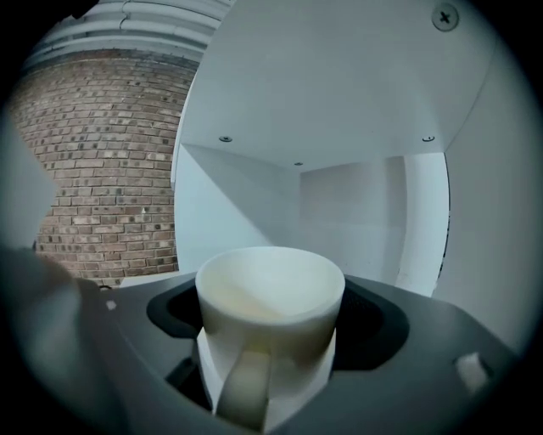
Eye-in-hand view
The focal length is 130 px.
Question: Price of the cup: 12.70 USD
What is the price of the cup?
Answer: 12.70 USD

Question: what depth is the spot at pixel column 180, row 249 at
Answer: 13.4 centimeters

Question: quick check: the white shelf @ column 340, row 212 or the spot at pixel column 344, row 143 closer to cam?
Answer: The spot at pixel column 344, row 143

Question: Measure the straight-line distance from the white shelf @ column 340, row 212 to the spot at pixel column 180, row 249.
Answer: 30.9 centimeters

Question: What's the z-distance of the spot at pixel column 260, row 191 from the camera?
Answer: 20.7 centimeters

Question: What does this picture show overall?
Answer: A fisheye view shows a pale cup with a handle at a dark grey gripper, in front of a white compartment with a wall visible to the left.

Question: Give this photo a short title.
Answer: Gripper with a Pale Cup

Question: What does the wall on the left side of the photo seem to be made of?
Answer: It seems to be made of bricks.

